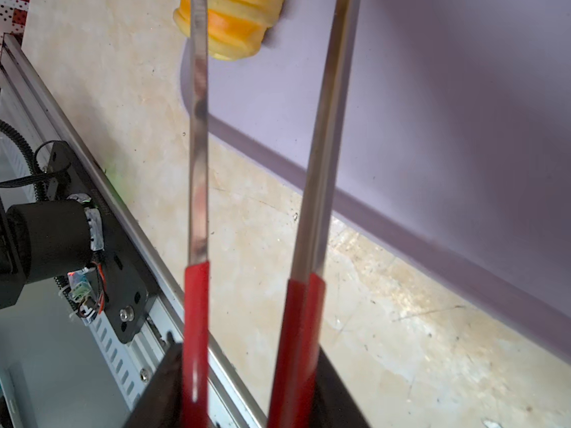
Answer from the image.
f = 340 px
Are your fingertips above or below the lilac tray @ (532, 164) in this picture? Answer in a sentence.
The fingertips appear below the lilac tray @ (532, 164) in the picture.

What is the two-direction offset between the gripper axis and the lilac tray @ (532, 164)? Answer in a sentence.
It's 10.6 centimetres right and 3.6 centimetres up in the gripper's frame.

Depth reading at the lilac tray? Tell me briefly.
About 12.2 centimetres from the camera.

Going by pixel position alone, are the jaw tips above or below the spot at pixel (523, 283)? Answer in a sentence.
The jaw tips appear below the spot at pixel (523, 283) in the camera image.

